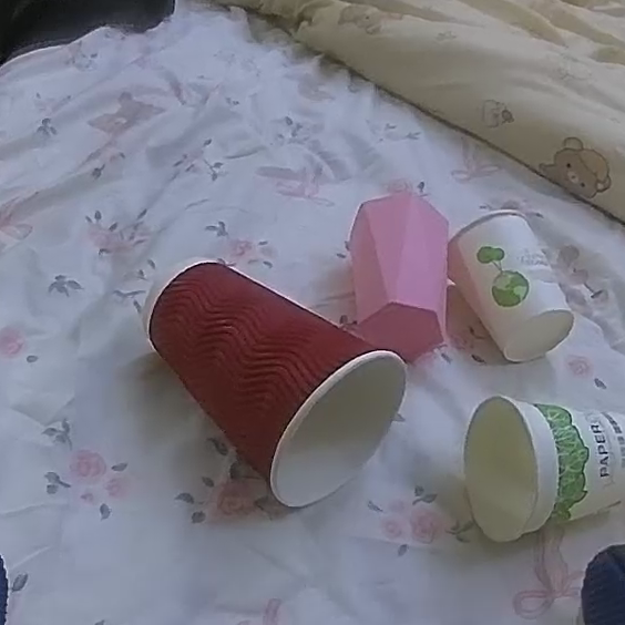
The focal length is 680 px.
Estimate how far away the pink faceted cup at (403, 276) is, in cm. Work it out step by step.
True size: about 5.9 cm
Endpoints: (351, 276), (447, 276)
Apparent size = 447 - 351 = 96 px
Distance = focal length * true size / apparent size = 680 * 5.9 / 96 = 41.8 cm
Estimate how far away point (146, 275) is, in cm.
42.8
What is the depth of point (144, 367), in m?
0.377
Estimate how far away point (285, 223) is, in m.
0.493
